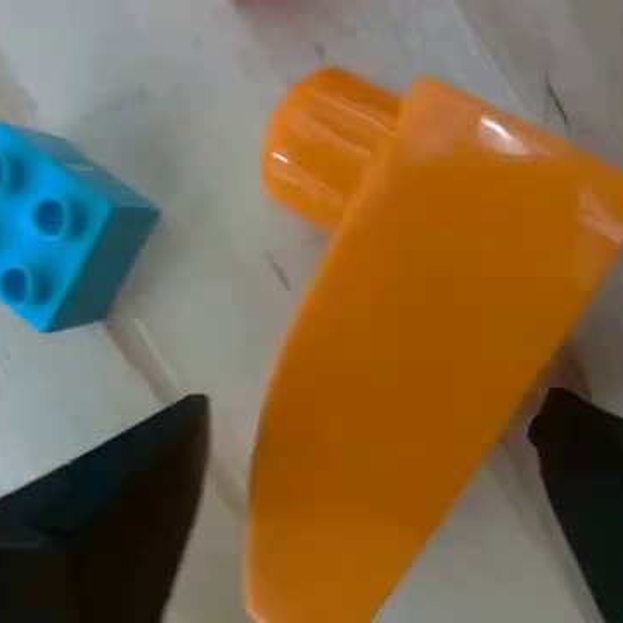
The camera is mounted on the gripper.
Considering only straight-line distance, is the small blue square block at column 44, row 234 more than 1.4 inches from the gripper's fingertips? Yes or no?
Yes.
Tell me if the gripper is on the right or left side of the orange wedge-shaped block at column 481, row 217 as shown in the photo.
Left.
